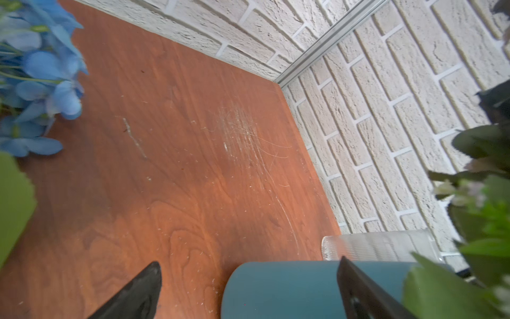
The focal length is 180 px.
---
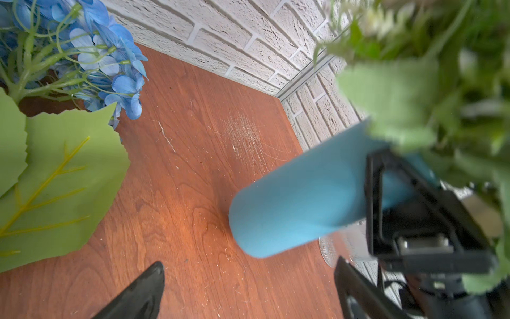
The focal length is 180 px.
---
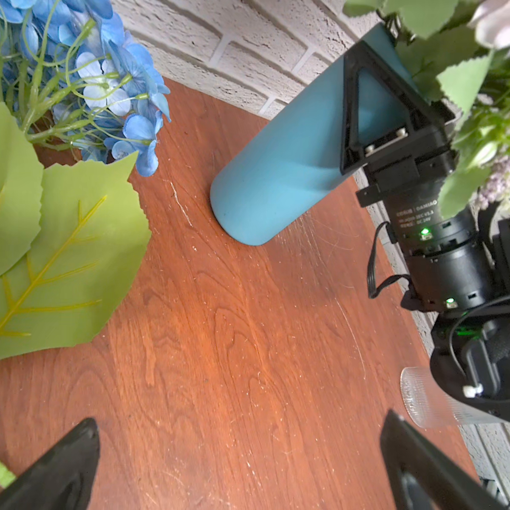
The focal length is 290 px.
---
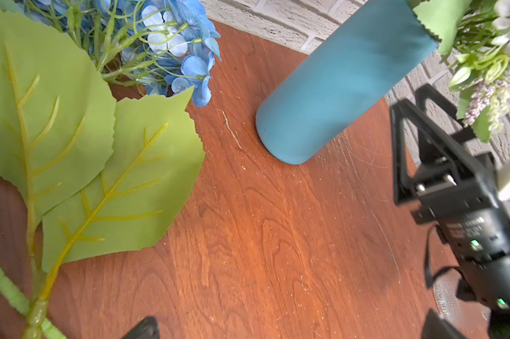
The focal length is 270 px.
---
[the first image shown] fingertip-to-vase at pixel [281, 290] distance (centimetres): 10.5
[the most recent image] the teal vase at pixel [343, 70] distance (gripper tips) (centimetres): 23.5
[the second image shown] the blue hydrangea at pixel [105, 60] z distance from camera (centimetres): 19.8
